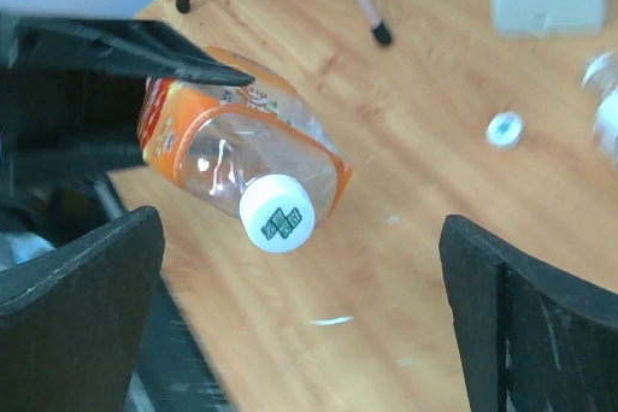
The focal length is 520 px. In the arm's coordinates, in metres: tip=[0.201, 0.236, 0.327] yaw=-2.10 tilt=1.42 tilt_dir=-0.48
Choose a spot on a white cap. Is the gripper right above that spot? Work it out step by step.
White cap: at (277, 210)
Where the gripper would land: (433, 376)
Gap right in the image ≈ -0.027 m
Gap up in the image ≈ 0.028 m
Image right, in the arm's axes = (cos(yaw), sin(yaw)) = (cos(-2.10), sin(-2.10)) = (-0.505, -0.863)
Image up, in the arm's axes = (-sin(yaw), cos(yaw)) = (0.863, -0.505)
Move = gap right · image right + gap up · image up = -0.027 · (-0.505, -0.863) + 0.028 · (0.863, -0.505) = (0.038, 0.009) m
New position = tip + move = (0.201, 0.236) + (0.038, 0.009) = (0.239, 0.245) m
Distance to move = √(0.038² + 0.009²) = 0.039 m
Lined up (within 0.02 m)? 0.039 ≥ 0.02, so no
